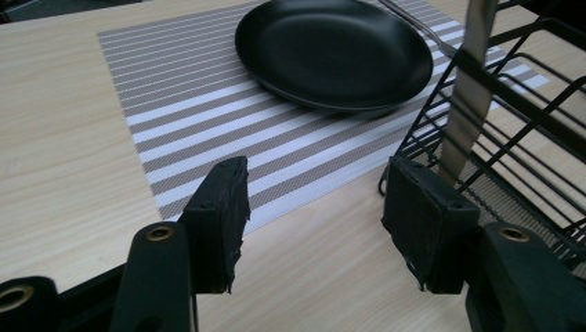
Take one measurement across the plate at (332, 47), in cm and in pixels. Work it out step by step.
True size ~ 20.1 cm
Edges: (239, 56), (430, 56)
Apparent size = 430 - 239 = 191 px
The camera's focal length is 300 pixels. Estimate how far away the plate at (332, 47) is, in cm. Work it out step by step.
Distance = focal length * true size / apparent size = 300 * 20.1 / 191 = 31.6 cm
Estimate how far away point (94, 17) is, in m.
0.358
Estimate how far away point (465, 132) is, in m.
0.158
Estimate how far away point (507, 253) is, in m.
0.060
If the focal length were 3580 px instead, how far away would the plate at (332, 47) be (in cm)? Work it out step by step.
Distance = focal length * true size / apparent size = 3580 * 20.1 / 191 = 376.7 cm
